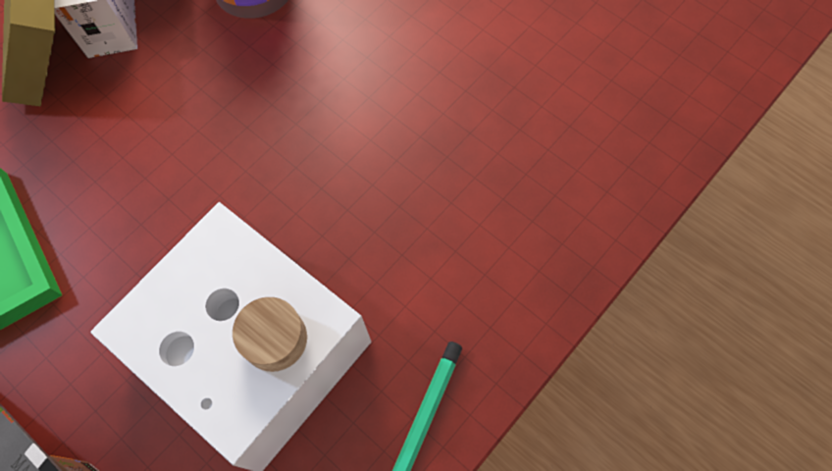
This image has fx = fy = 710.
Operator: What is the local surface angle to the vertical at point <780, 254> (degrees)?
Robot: About 90°
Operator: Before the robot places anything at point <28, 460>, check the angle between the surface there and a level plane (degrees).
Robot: About 22°
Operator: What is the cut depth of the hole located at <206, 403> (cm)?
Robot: About 0.4 centimetres
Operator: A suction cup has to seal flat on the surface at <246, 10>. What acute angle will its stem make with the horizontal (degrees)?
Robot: About 0°
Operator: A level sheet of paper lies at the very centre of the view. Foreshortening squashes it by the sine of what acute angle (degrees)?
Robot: About 68°
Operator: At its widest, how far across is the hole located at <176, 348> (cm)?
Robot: About 2.1 centimetres
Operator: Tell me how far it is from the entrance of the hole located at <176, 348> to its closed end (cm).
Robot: About 1.2 centimetres
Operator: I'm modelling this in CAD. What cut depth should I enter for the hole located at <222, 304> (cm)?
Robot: About 2.2 centimetres
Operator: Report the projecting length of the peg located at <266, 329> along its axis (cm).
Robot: About 2.1 centimetres
